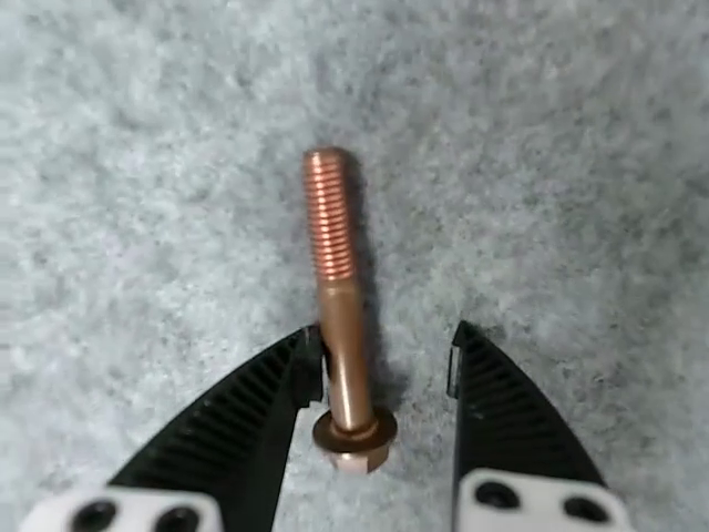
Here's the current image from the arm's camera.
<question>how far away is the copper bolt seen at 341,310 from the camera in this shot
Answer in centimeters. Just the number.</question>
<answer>11.0</answer>
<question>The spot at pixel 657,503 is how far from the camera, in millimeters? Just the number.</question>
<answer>141</answer>
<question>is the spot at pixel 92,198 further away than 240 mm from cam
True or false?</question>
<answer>false</answer>
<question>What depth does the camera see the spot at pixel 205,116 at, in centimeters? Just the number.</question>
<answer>10.4</answer>
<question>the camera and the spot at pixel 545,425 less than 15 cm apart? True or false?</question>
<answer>true</answer>
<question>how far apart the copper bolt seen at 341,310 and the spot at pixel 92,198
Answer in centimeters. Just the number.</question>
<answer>6.0</answer>
